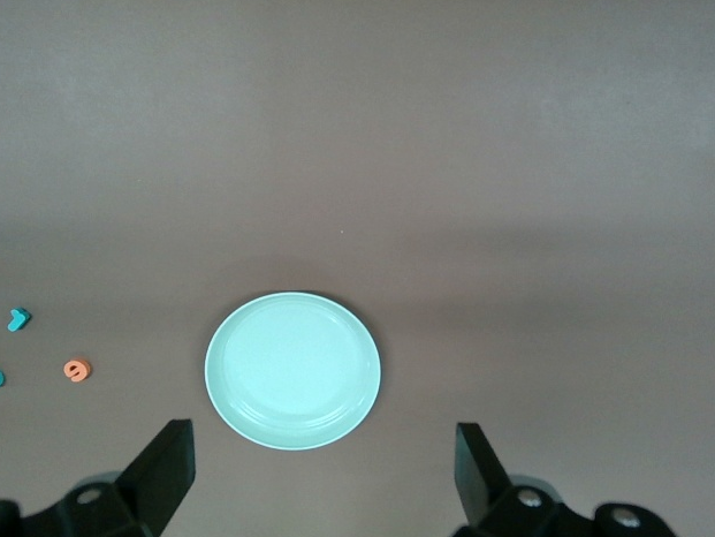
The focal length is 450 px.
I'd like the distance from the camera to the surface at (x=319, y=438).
52.9 cm.

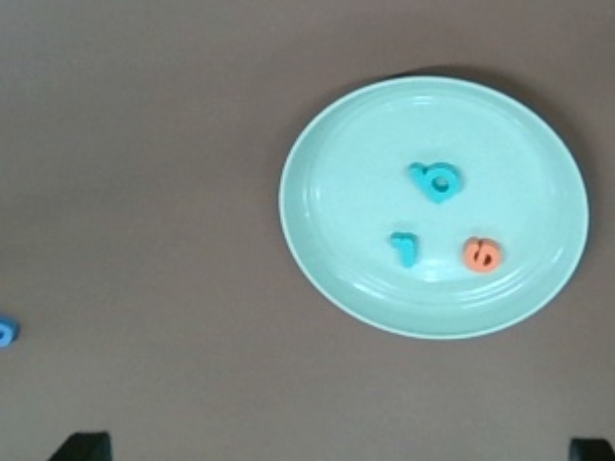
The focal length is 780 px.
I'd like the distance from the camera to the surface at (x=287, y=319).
60.6 cm.

